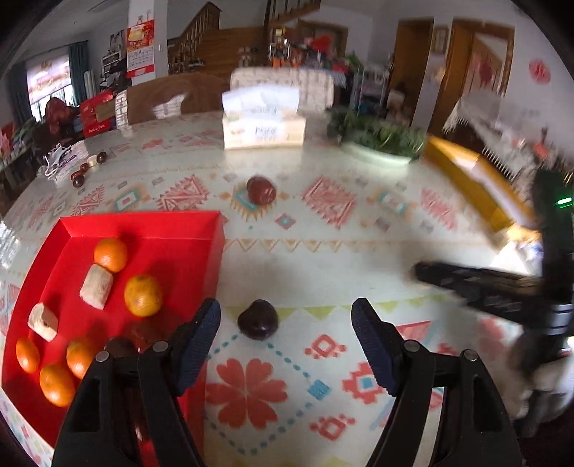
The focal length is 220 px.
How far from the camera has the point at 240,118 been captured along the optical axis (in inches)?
12.29

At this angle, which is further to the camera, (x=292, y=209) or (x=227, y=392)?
(x=292, y=209)

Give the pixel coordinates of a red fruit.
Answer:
[261, 190]

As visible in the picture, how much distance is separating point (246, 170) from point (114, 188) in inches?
8.75

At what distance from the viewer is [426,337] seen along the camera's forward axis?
0.151m

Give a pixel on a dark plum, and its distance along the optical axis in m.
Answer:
(257, 320), 0.137 m

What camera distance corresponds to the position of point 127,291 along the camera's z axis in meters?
0.130

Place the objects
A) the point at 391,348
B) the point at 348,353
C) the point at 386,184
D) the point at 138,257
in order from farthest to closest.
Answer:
the point at 386,184
the point at 138,257
the point at 348,353
the point at 391,348

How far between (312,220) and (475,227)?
11.17 inches

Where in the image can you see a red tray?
(211,230)

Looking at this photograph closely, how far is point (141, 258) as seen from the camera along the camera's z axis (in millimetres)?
182

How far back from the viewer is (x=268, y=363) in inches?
5.40

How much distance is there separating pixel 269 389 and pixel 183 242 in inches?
6.02

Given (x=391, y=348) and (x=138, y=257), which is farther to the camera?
(x=138, y=257)

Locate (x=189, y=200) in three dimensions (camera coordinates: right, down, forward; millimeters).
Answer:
(-118, -51, 250)

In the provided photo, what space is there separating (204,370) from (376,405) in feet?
0.406

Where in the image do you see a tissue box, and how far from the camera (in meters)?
(264, 125), 0.326 meters

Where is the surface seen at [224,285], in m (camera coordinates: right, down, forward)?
(-0.051, 0.036, 0.177)

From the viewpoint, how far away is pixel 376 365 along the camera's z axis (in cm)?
7.0

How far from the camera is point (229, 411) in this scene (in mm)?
110

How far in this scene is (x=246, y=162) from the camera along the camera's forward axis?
0.319 meters
